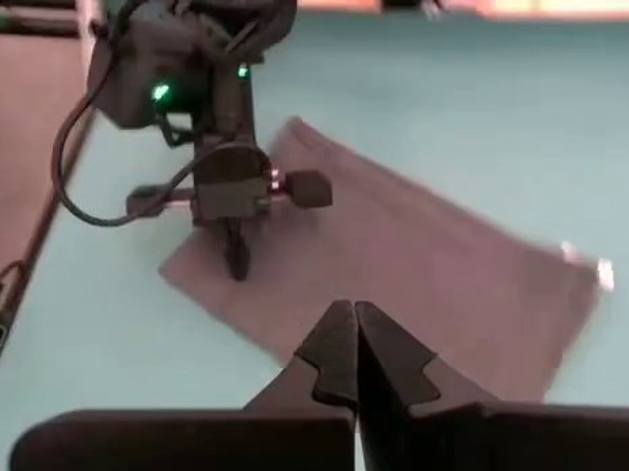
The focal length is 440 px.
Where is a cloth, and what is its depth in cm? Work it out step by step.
Location: (484, 293)
Endpoints: (263, 226), (554, 371)
Span in pixels = sqrt((554 - 263)^2 + (371 - 226)^2) = 325 px
Physical span: about 32.8 cm
Depth = focal length * physical span / span in pixels = 440 * 32.8 / 325 = 44.4 cm
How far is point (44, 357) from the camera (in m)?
0.453
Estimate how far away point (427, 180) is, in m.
0.507
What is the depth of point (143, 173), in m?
0.535
